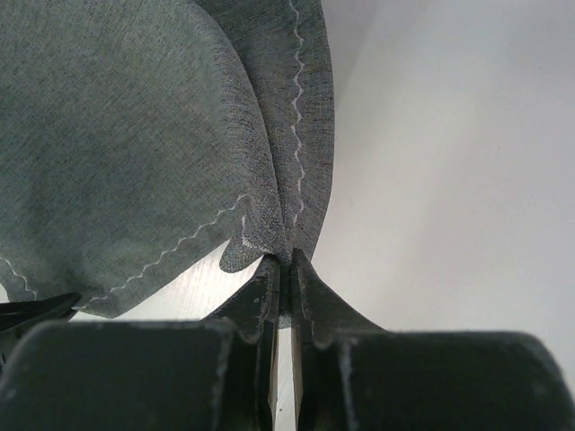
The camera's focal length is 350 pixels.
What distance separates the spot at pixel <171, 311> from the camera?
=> 32.7 centimeters
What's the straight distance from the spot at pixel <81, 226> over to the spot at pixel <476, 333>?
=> 34.1 centimeters
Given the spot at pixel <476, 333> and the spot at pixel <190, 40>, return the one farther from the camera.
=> The spot at pixel <190, 40>
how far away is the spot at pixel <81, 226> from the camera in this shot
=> 30.8 centimeters
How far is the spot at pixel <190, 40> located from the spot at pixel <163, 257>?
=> 17.5 centimeters
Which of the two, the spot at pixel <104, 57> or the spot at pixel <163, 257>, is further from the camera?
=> The spot at pixel <163, 257>
